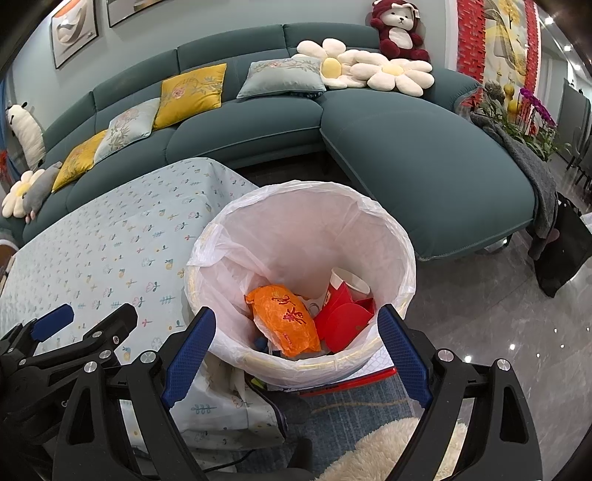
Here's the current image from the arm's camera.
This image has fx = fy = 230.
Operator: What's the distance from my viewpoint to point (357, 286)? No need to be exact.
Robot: Approximately 34 centimetres.
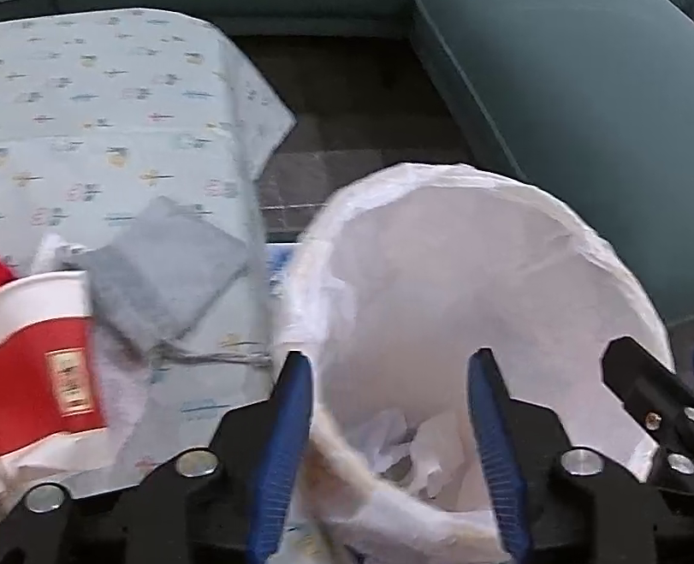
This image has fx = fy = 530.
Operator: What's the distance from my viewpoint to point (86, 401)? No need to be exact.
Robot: Approximately 20 centimetres.
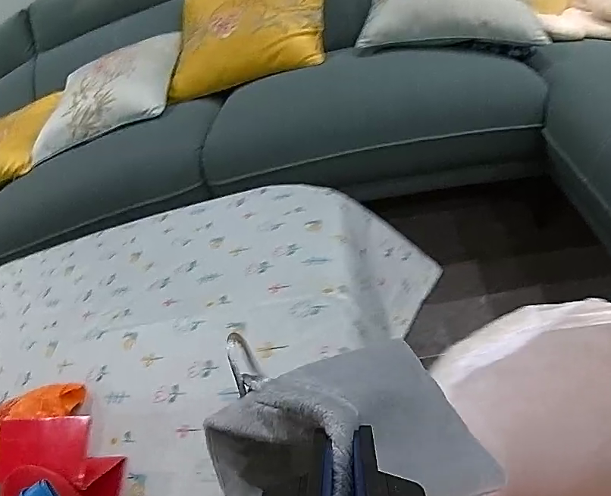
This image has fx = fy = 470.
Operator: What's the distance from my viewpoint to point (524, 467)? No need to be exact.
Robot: Approximately 29 centimetres.
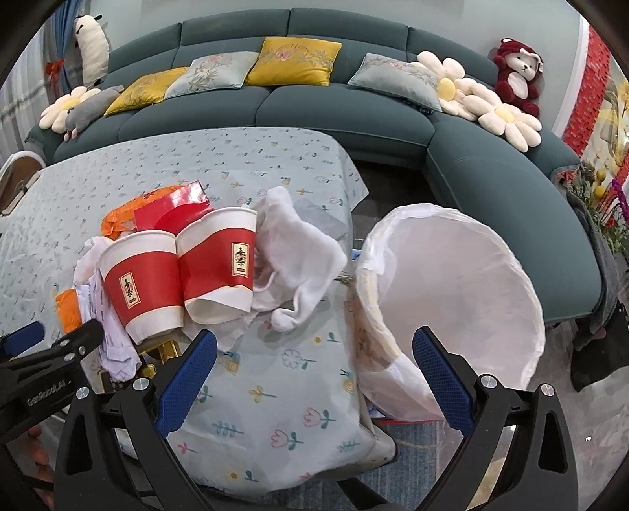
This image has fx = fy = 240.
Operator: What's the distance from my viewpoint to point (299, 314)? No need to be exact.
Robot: Approximately 19 centimetres.
